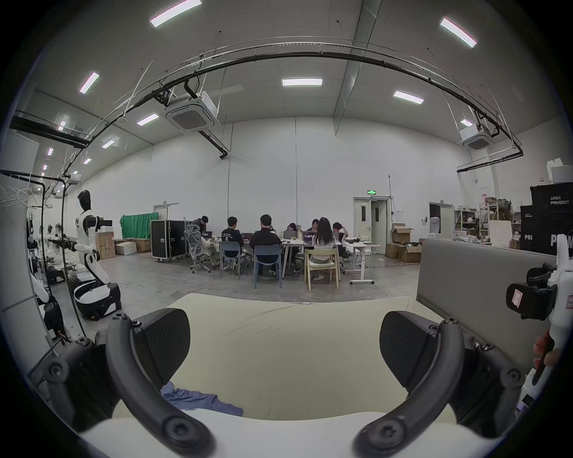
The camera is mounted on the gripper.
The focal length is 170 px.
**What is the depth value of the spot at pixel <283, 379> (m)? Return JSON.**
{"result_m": 0.51}

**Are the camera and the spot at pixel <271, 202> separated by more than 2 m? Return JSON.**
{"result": true}

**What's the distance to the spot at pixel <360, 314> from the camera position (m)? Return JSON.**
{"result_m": 1.02}

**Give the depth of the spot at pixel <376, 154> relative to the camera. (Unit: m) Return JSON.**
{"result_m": 5.64}

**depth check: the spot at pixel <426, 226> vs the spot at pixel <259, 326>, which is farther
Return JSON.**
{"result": "spot at pixel <426, 226>"}

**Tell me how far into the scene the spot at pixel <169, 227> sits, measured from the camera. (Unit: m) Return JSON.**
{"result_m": 4.31}

